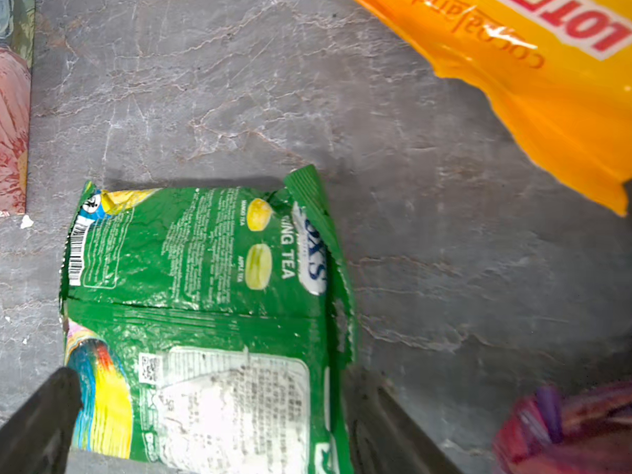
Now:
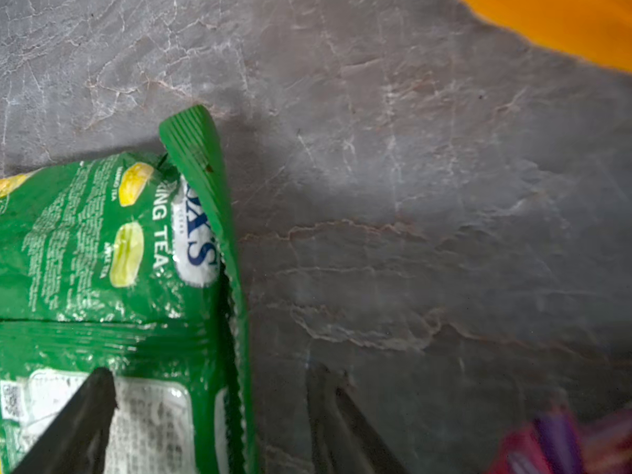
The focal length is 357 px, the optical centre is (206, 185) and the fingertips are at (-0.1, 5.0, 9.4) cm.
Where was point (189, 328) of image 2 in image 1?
[309, 322]
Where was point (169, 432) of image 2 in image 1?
[291, 391]
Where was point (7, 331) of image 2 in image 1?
[149, 315]
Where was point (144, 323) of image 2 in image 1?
[274, 317]
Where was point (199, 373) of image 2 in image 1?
[316, 353]
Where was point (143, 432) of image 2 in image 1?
[269, 392]
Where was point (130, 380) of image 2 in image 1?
[259, 356]
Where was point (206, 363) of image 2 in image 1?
[320, 347]
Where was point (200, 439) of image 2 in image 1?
[314, 397]
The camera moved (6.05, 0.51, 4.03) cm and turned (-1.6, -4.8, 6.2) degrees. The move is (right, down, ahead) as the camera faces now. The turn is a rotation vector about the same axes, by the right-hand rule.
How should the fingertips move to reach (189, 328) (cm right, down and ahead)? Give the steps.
In image 1: (309, 322)
Lens distortion: small
With the camera's turn undone = (309, 322) rotated by (1.6, 4.8, -6.2) degrees = (355, 301)
Disparity in x = 355 - 189 = 166 px
Pixels from centre = 355 - 206 = 149 px
Depth = (focal length * move right - pixels from centre * move ahead) / disparity = (357 * 6.05 - 149 * 4.03) / 166 = (2159.85 - 600.47) / 166 = 1559.38 / 166 = 9.4 cm
Right of the camera ≈ -0.4 cm
Down from the camera ≈ 3.5 cm
Offset = (right, down, depth) - fingertips = (-0.4, 3.5, 9.4) - (-0.1, 5.0, 9.4) = (-0.3, -1.5, 0.0) cm
Between the fingers? maybe
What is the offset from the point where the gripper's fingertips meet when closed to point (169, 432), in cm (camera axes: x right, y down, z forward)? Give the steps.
In image 1: (291, 391)
Lens distortion: small
With the camera's turn undone = (291, 391) rotated by (1.6, 4.8, -6.2) degrees = (343, 371)
Disparity in x = 343 - 169 = 174 px
Pixels from centre = 343 - 206 = 137 px
Depth = (focal length * move right - pixels from centre * move ahead) / disparity = (357 * 6.05 - 137 * 4.03) / 174 = (2159.85 - 552.11) / 174 = 1607.74 / 174 = 9.2 cm
Right of the camera ≈ -1.0 cm
Down from the camera ≈ 6.0 cm
Offset = (right, down, depth) - fingertips = (-1.0, 6.0, 9.2) - (-0.1, 5.0, 9.4) = (-0.9, 1.0, -0.2) cm
Between the fingers? yes
